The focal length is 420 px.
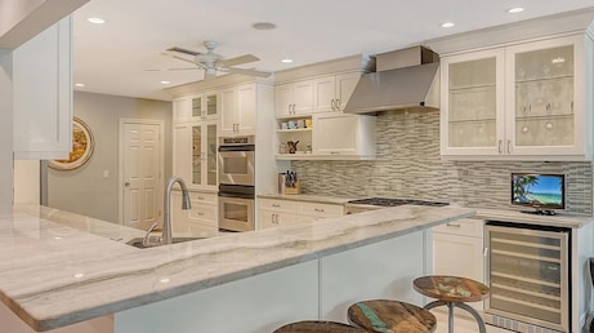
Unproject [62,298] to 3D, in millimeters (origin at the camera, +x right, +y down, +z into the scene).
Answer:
(-521, 293, 916)

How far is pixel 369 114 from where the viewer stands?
447 centimetres

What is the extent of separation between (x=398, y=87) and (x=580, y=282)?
213cm

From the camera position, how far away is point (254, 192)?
507cm

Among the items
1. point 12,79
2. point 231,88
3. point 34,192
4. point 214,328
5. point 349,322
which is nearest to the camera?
point 214,328

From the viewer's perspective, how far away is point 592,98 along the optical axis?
3383mm

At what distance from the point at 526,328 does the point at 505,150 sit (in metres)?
1.39

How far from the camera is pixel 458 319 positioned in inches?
140

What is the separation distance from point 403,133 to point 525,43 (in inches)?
55.6

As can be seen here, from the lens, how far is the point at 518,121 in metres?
3.44

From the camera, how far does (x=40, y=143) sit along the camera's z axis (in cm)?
253

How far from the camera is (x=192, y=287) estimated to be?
107 cm

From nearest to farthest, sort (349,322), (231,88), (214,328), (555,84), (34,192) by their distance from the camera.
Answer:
(214,328), (349,322), (555,84), (34,192), (231,88)

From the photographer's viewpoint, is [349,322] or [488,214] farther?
[488,214]

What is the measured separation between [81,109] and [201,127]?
2.14 m

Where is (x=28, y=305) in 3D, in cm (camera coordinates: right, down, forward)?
(-57, 29, 87)

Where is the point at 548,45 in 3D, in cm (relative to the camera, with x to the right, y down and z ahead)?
(194, -93, 327)

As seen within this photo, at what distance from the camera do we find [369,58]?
4363 millimetres

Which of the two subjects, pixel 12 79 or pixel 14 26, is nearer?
pixel 14 26

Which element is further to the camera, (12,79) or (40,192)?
(40,192)

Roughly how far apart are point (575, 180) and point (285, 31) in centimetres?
268

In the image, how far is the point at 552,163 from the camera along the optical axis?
11.7 feet

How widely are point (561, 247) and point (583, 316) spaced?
2.03 ft
